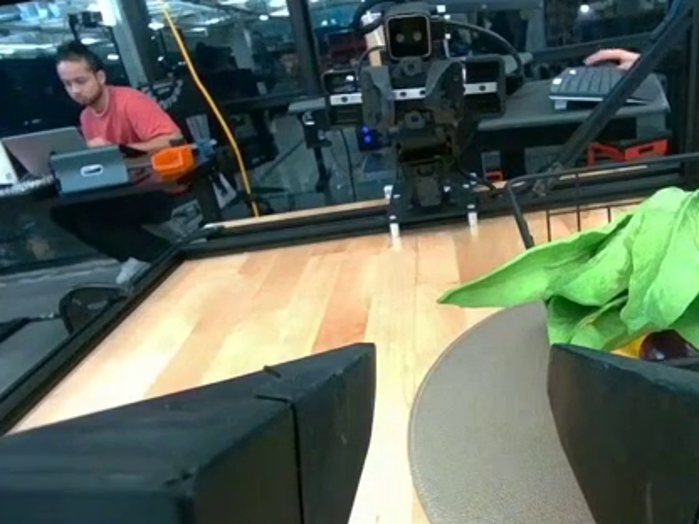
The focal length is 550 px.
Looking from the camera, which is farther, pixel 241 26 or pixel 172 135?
pixel 241 26

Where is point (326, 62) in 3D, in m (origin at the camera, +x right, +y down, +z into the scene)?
(-0.050, -0.473, 1.316)

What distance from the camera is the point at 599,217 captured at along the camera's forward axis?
64.9 cm

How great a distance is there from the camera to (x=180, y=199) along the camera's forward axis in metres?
2.18

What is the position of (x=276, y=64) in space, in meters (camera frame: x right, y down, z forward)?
(-0.405, -1.124, 3.190)

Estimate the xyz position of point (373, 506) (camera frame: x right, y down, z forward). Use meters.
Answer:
(0.015, 0.142, 0.312)

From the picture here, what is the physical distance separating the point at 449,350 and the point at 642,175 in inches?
17.84

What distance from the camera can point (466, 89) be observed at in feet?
1.81

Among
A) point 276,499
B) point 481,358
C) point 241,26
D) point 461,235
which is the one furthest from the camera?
point 241,26

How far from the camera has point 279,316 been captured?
580 mm

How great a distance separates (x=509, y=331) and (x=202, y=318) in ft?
1.10

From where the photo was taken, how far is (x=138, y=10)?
3.01m

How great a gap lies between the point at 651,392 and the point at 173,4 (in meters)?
3.41

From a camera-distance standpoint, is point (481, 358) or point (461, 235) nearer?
point (481, 358)

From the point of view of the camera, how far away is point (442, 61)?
1.803ft

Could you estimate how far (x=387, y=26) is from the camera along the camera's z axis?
562mm

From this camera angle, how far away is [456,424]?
14.22 inches

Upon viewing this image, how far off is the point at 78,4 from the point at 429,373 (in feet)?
10.67

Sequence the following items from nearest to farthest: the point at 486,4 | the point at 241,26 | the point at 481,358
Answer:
the point at 481,358 → the point at 486,4 → the point at 241,26

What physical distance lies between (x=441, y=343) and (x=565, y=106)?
761 mm

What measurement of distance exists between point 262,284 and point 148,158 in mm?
1630

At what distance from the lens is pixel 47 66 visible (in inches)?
118.28

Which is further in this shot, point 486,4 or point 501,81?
point 486,4
